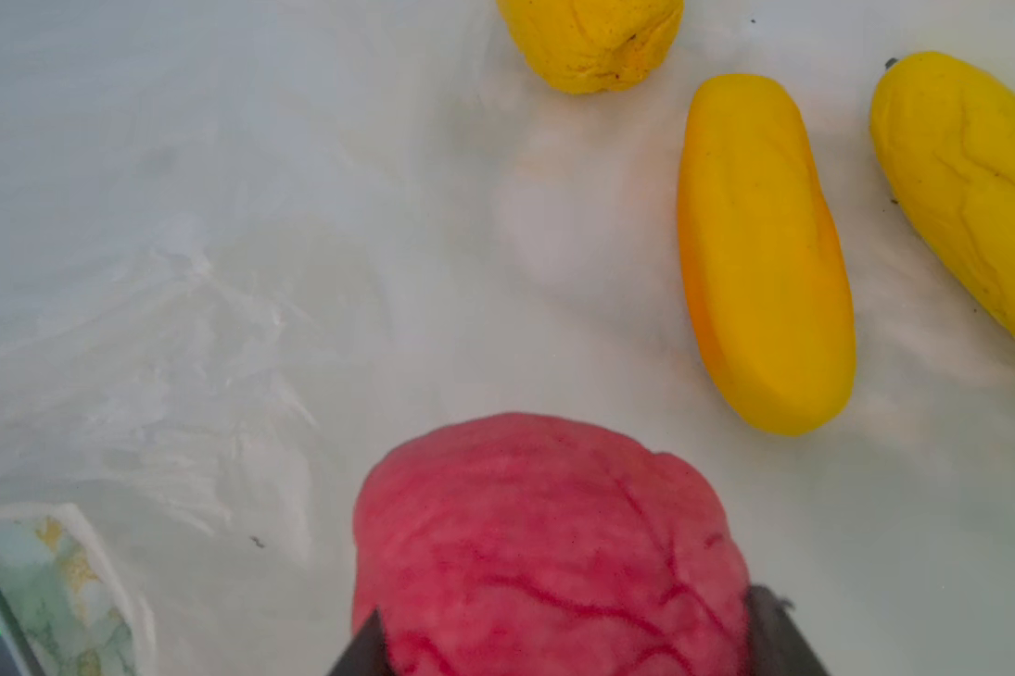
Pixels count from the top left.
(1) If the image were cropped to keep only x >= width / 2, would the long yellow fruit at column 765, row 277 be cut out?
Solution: No.
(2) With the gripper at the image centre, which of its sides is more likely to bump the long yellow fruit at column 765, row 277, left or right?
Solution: Right.
